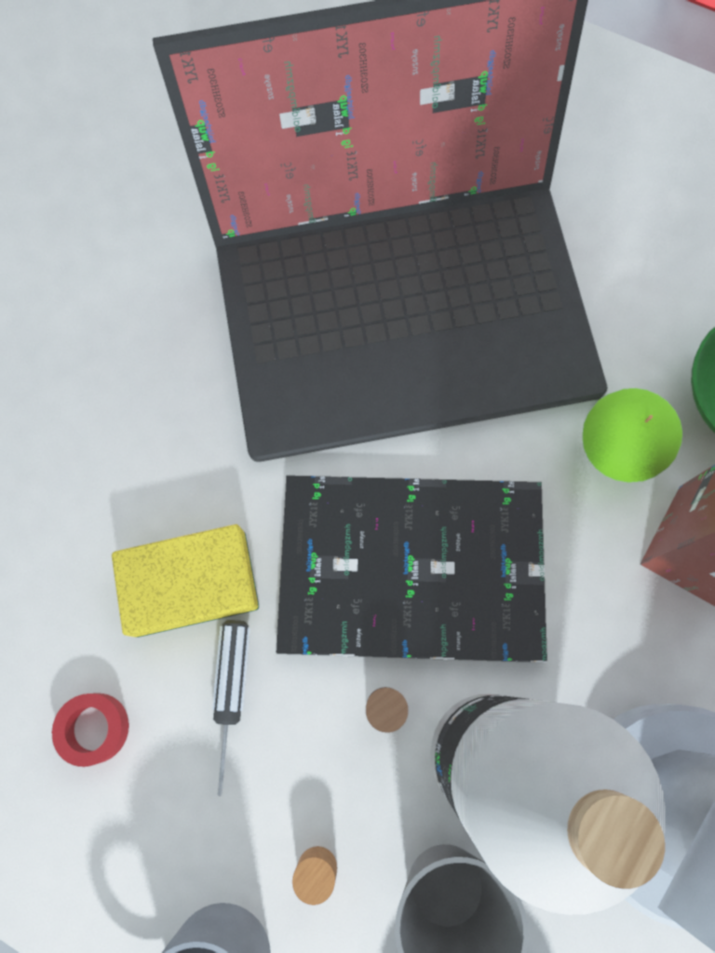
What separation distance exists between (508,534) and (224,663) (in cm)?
23.8

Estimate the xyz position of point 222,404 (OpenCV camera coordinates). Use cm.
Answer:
(-11.4, -6.1, 64.1)

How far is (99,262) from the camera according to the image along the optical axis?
0.678 metres

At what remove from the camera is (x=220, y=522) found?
615 millimetres

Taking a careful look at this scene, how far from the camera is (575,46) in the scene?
0.560 m

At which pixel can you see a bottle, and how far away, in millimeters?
[552, 799], 297 millimeters

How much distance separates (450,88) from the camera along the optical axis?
57.2 cm

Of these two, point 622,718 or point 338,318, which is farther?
point 338,318

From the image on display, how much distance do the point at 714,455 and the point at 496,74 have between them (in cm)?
34.4

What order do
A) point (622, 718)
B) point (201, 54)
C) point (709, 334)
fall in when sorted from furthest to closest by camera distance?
point (709, 334), point (622, 718), point (201, 54)

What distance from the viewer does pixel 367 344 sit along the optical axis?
640 millimetres

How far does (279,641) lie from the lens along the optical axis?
1.893ft

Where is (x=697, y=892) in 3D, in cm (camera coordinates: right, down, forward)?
(15.7, 19.2, 35.0)

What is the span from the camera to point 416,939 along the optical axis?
488 millimetres

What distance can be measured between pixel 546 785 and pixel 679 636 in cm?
32.9

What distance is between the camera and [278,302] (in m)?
0.650

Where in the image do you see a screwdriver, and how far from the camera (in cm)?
(230, 680), 56.2 cm

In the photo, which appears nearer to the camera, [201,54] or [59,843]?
[201,54]

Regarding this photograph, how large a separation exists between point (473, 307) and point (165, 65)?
29.7cm
